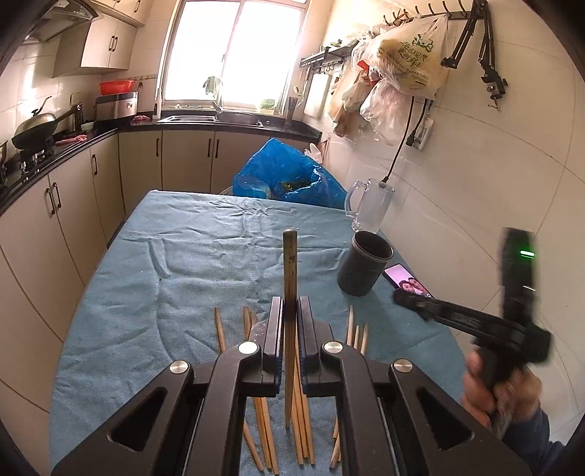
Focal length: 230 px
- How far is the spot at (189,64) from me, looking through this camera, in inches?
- 53.4 inches or so.
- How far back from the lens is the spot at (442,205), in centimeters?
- Estimated at 54.9 centimeters.
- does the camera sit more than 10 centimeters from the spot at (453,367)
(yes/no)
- yes
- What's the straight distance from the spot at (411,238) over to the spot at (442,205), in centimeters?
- Roughly 16.7 centimeters in a straight line.
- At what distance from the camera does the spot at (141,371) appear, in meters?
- The spot at (141,371) sits about 0.205 meters away.
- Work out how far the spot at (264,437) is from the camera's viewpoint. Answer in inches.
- It's 7.3 inches away.
